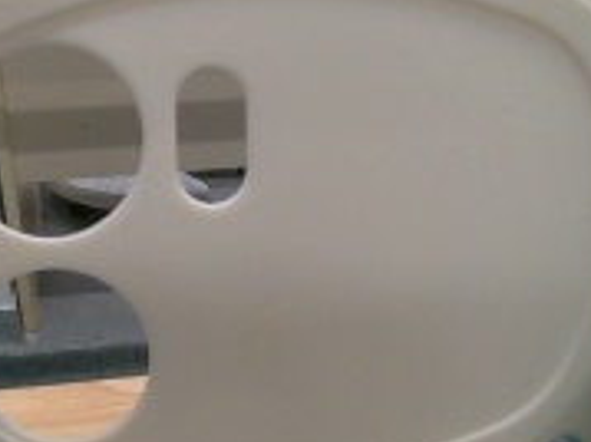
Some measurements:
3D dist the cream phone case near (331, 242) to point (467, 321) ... 1.6 cm.
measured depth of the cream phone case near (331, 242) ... 7.1 cm.
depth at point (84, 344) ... 138.9 cm.
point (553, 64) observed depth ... 7.1 cm.
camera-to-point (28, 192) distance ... 130.9 cm.
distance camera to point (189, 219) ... 6.9 cm.
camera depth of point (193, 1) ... 6.4 cm.
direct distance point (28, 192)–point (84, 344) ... 32.6 cm.
